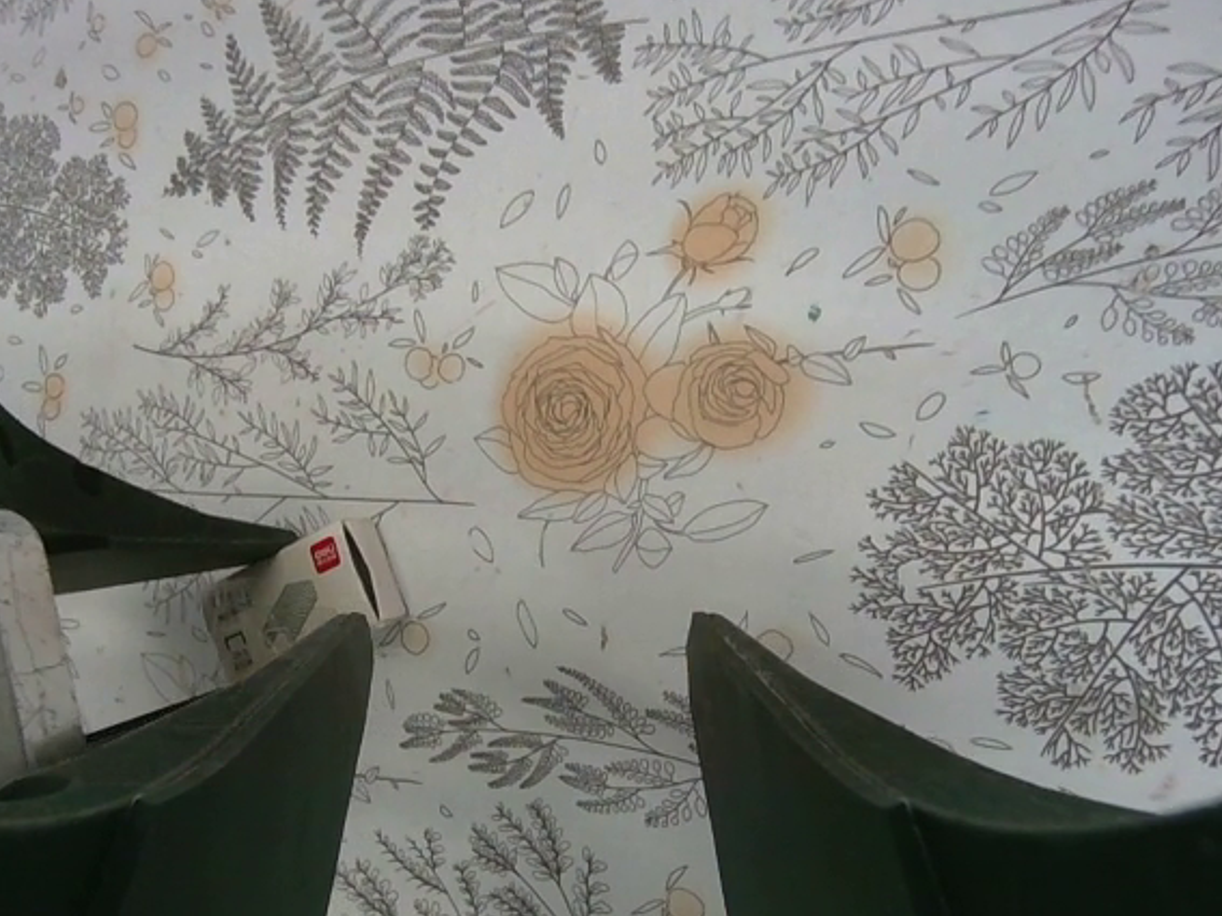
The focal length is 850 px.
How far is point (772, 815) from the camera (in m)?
0.10
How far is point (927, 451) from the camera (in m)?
0.19
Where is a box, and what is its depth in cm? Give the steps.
Location: (330, 574)
Opposite edges: (209, 632), (390, 562)
Span in pixels = sqrt((390 - 209)^2 + (632 - 562)^2) = 194 px
Actual span: about 5.7 cm
Distance from the camera = focal length * actual span / span in pixels = 850 * 5.7 / 194 = 25.0 cm
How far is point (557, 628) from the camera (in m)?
0.22
